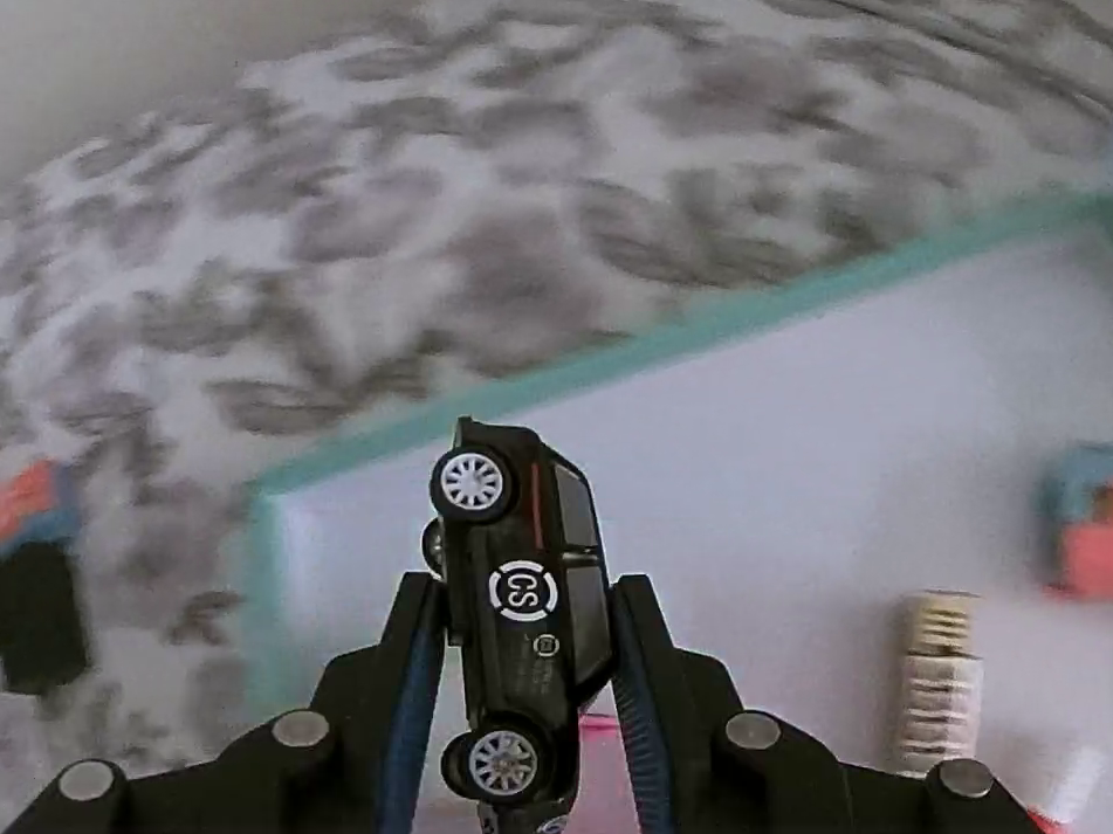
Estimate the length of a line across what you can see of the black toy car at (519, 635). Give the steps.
True size ~ 2.4 cm
Endpoints: (453, 642), (607, 628)
Size in the image = sqrt((607 - 453)**2 + (642 - 628)**2) = 155 px
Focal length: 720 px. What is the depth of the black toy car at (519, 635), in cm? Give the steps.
Depth = focal length * true size / size in the image = 720 * 2.4 / 155 = 11.1 cm
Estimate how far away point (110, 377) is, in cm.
29.6
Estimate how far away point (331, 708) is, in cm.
8.4
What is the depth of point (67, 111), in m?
0.426
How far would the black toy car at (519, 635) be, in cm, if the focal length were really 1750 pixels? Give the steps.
Depth = focal length * true size / size in the image = 1750 * 2.4 / 155 = 27.1 cm
